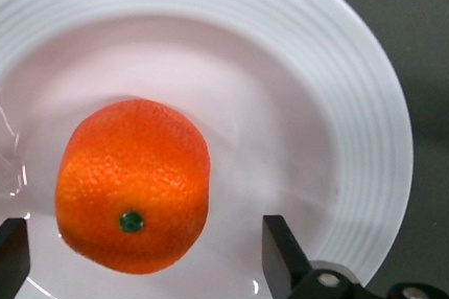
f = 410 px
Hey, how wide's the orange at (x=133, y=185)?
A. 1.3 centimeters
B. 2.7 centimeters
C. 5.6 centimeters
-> C
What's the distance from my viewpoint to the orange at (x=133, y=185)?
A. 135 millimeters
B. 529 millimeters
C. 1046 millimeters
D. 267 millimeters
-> A
